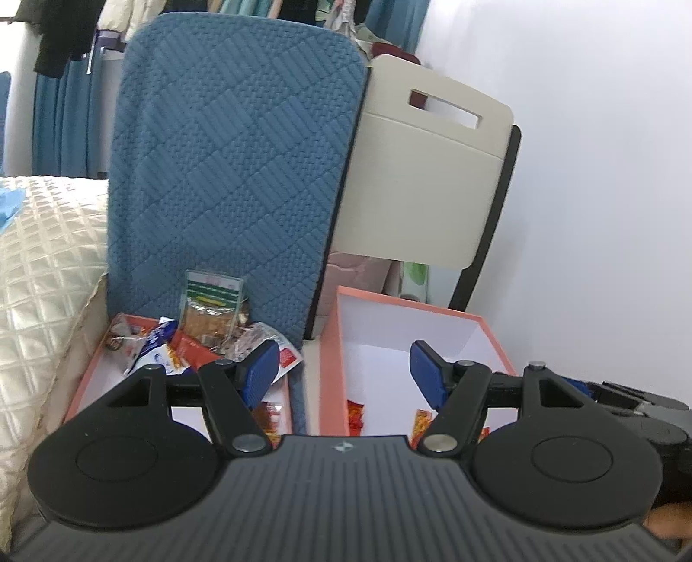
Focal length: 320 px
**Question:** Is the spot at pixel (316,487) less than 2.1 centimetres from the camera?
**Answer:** No

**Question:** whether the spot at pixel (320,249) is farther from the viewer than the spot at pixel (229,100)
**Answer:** Yes

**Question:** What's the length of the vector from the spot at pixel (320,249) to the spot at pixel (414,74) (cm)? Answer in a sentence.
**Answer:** They're about 33.1 centimetres apart.

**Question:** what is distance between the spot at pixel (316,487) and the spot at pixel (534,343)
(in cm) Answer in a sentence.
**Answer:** The distance is about 71.9 centimetres.

